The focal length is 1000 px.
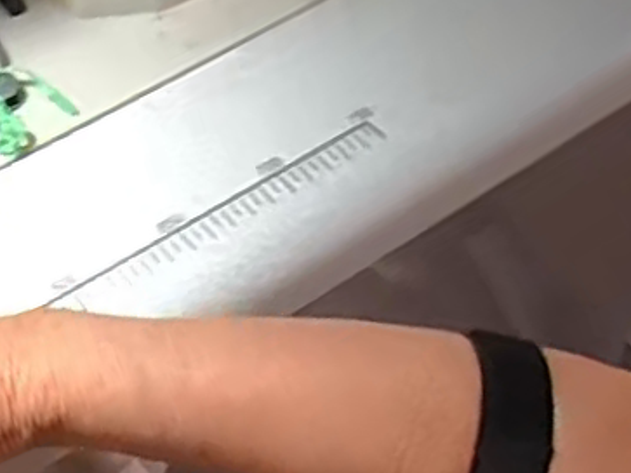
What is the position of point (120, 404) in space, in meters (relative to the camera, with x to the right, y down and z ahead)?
(-0.059, 0.051, 0.298)

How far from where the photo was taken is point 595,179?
719 mm

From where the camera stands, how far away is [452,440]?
0.997 ft

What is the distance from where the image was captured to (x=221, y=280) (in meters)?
0.384

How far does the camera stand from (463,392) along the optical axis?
1.007ft

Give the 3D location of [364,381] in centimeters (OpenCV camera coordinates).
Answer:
(1.4, 4.4, 30.5)

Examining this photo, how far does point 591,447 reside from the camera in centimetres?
30.1

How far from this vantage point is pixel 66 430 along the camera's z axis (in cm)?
29.9

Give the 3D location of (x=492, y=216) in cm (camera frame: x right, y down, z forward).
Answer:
(12.2, -1.2, 76.3)

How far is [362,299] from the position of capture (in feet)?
2.498

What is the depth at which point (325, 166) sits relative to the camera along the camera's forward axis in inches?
16.44

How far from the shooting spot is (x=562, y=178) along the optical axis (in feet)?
2.404
